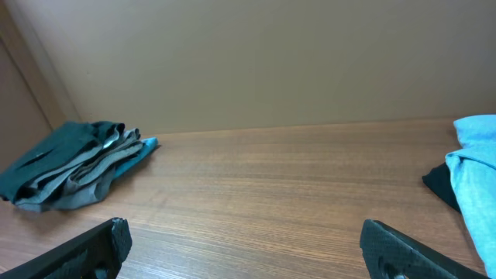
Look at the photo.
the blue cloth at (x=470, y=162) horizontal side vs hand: right
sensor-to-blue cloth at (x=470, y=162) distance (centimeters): 33
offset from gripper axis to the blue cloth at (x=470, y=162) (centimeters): 30 right, 9 down
